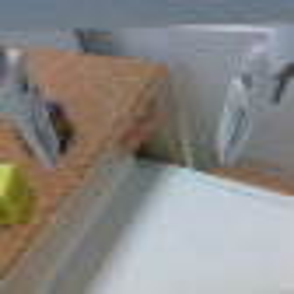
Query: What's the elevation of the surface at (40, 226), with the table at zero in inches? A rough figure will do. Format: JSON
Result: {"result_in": 0}
